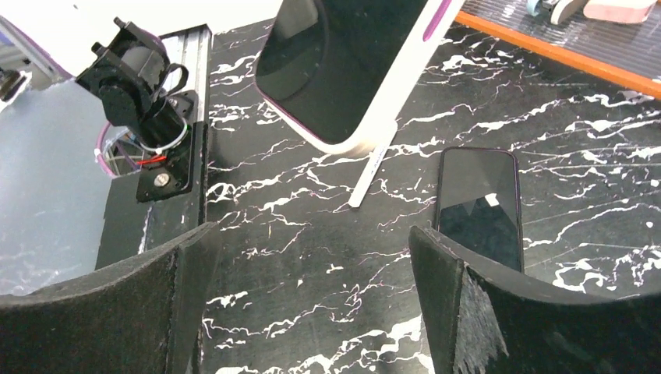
### Please compare point (169, 267) and point (517, 86) and say which is nearer to the camera.
point (169, 267)

### Give the depth of point (146, 88) relative to the camera. Measure in inches. No need to be exact.
14

### how far away is point (263, 188) from the camera in this shot
Measure in inches. No need to be exact.
15

### Estimate depth: point (73, 114). Measure in inches. No need to be exact.
22

### Tell me if point (515, 73) is beyond 8 inches from the camera. (yes/no)
yes

### how far away is point (132, 199) from the camera in this shot
Measure in inches. No need to be exact.
16

